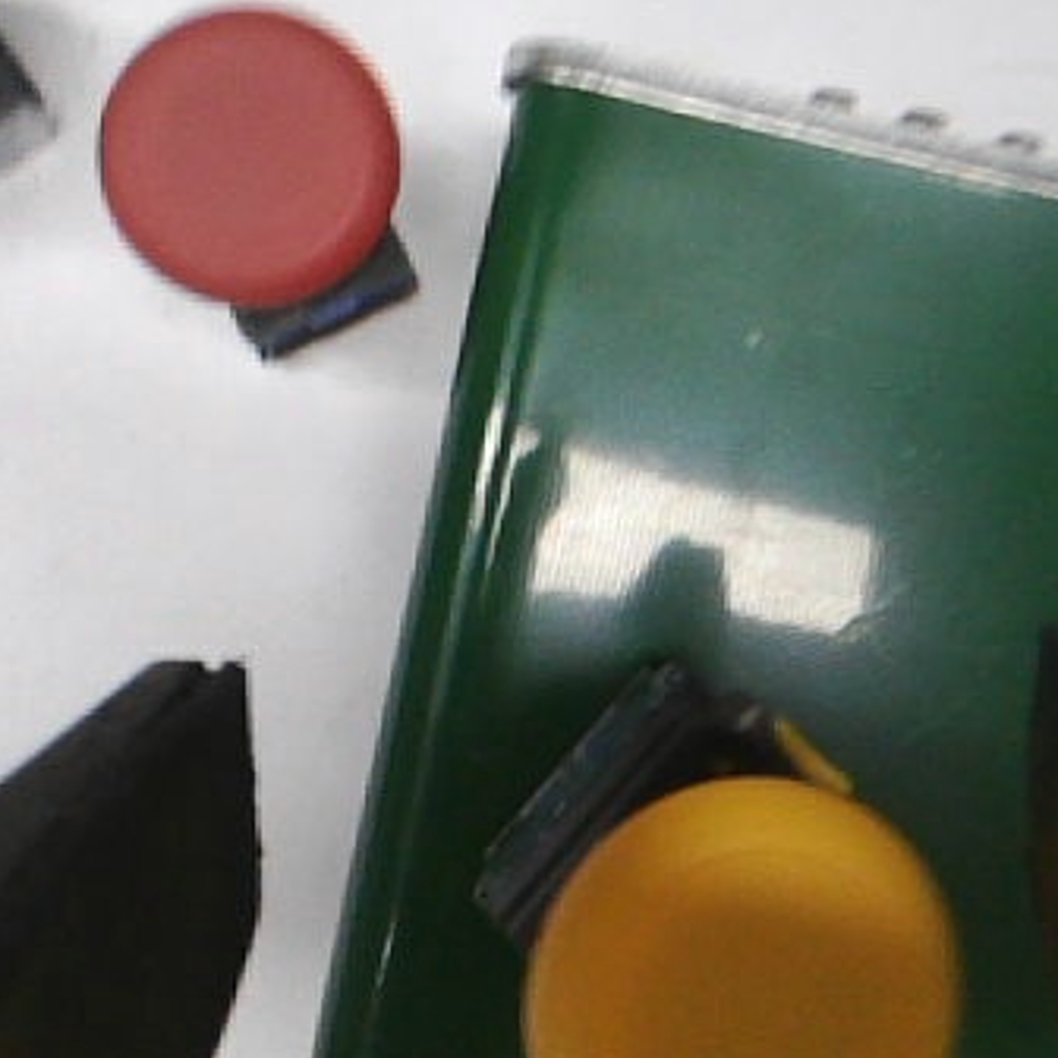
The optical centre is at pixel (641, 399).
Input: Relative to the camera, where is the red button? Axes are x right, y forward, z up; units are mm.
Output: (-50, 197, 31)
